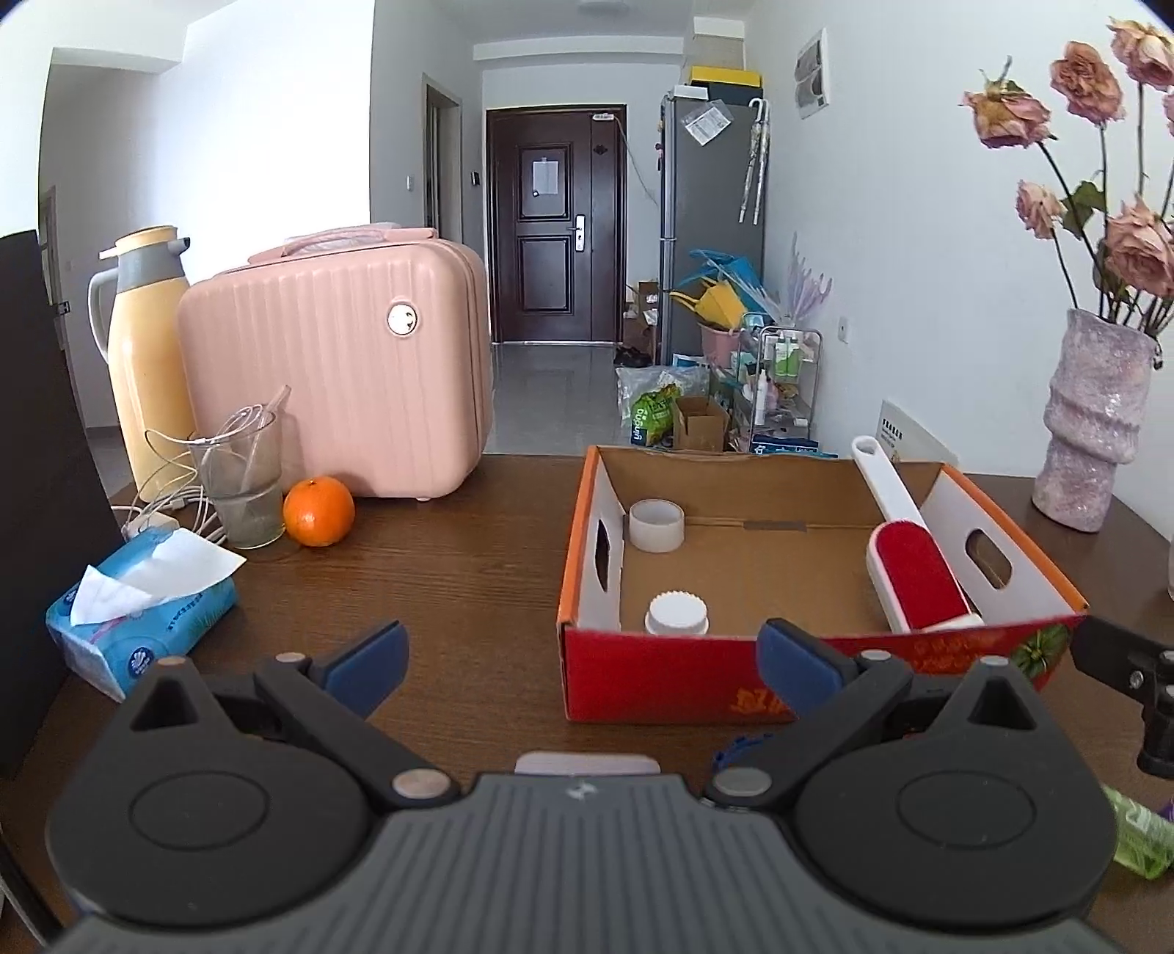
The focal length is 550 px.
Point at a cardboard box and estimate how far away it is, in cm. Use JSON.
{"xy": [698, 419], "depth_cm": 222.0}
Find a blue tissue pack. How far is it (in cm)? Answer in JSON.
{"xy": [124, 650], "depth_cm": 24.3}
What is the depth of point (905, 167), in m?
1.137
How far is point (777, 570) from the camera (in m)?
0.411
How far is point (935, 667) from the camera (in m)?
0.247
